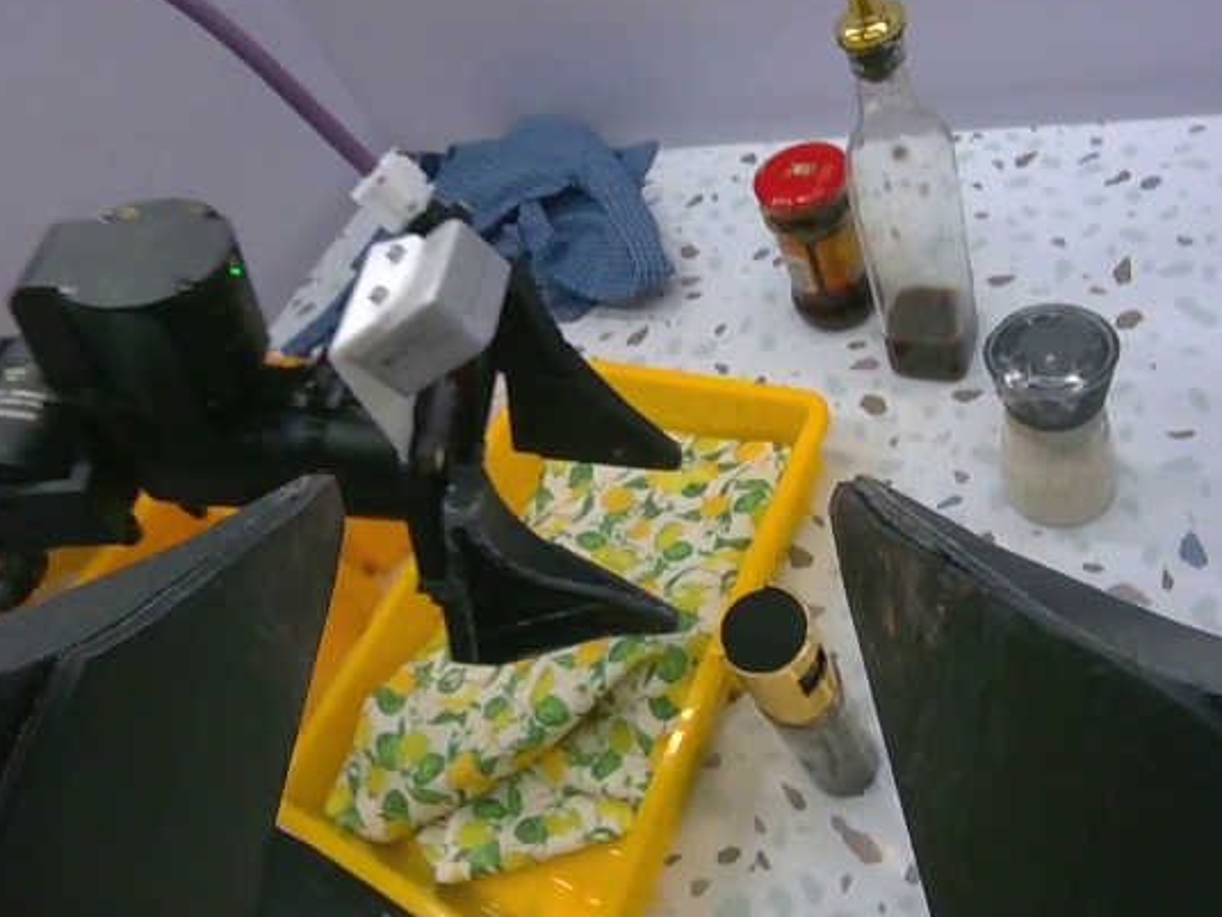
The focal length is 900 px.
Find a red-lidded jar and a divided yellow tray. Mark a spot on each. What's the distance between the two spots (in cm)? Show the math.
Red-lidded jar: at (803, 197), depth ~ 59.7 cm
Divided yellow tray: at (712, 409), depth ~ 63.9 cm
Offset across the image ~ 15.3 cm
Depth offset = 63.9 - 59.7 = 4.2 cm
Total distance = sqrt(offset across the image**2 + depth offset**2) = sqrt(15.3**2 + 4.2**2) = 15.9 cm
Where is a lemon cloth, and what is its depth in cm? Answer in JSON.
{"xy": [518, 763], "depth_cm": 52.7}
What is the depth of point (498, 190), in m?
0.892
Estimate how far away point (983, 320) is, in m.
0.642
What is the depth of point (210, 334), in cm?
28.1
